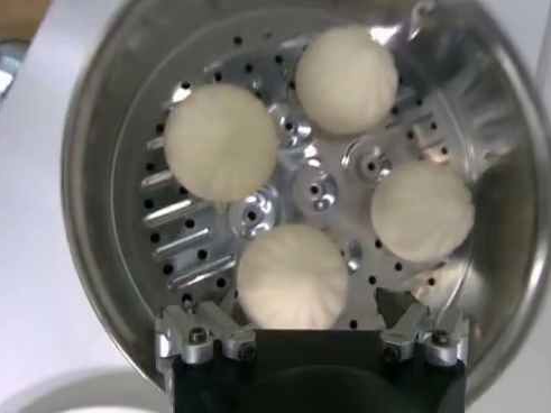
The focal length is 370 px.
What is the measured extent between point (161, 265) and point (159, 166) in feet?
0.224

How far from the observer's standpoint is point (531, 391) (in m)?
0.456

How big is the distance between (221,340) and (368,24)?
0.846 ft

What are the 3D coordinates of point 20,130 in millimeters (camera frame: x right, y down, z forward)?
(-261, -77, 389)

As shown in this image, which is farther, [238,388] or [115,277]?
[115,277]

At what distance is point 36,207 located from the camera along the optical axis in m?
0.382

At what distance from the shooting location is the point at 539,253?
23.1 cm

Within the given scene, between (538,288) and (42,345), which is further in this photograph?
(42,345)

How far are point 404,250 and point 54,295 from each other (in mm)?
336

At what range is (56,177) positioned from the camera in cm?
39.0

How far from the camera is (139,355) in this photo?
22.2 cm

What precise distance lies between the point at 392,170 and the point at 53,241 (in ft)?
1.097

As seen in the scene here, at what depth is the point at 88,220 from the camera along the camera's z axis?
7.47 inches

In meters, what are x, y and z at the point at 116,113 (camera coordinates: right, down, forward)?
(-0.096, -0.056, 0.228)

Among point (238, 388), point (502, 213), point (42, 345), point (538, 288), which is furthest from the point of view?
point (42, 345)

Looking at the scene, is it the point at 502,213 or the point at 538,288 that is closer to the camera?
the point at 538,288

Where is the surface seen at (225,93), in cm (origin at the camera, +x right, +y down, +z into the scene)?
(-3.1, -7.0, 23.2)

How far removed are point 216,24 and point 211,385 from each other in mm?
243

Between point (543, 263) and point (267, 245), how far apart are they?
0.177 meters

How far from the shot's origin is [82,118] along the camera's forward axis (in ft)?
0.625

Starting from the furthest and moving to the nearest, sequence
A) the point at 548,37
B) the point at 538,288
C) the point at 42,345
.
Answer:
the point at 548,37
the point at 42,345
the point at 538,288

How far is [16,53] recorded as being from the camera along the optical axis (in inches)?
36.41

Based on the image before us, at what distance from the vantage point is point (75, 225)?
0.596 ft
